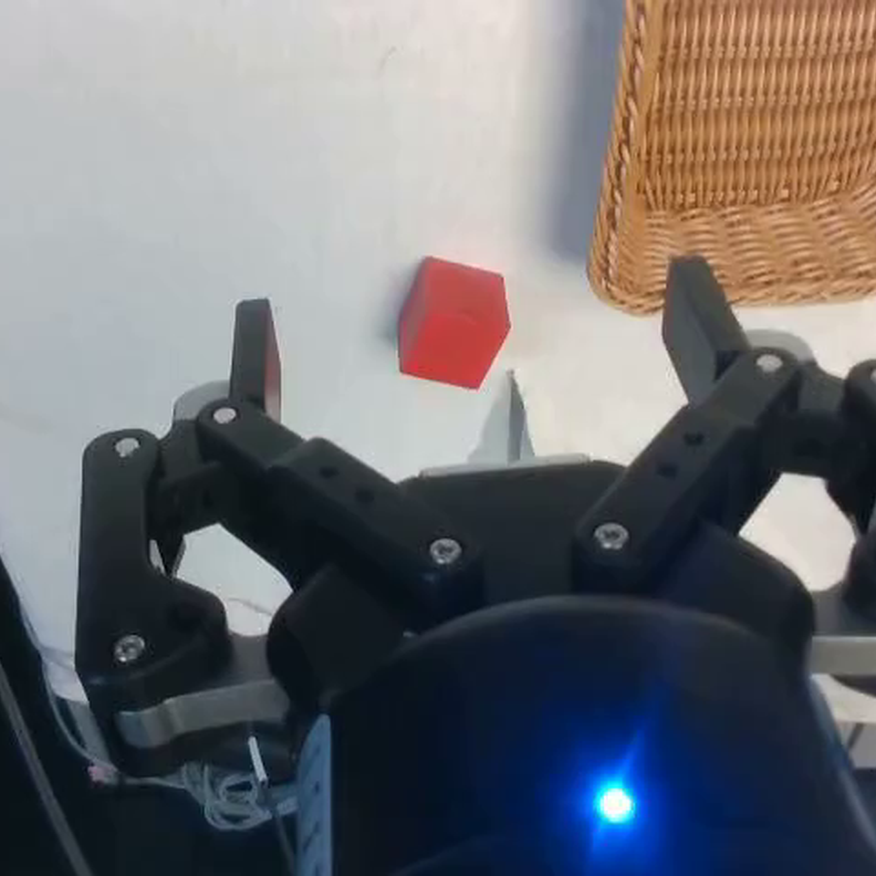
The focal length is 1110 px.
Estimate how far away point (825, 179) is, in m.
0.579
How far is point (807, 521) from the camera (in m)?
0.789
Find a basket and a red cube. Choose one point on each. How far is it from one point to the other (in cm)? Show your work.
Basket: pixel (758, 159), depth ≈ 56.9 cm
Red cube: pixel (453, 320), depth ≈ 60.5 cm
Offset across the image ≈ 16.9 cm
Depth offset = 60.5 - 56.9 = 3.6 cm
Distance = √(offset across the image² + depth offset²) = √(16.9² + 3.6²) = 17.3 cm
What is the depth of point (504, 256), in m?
0.636
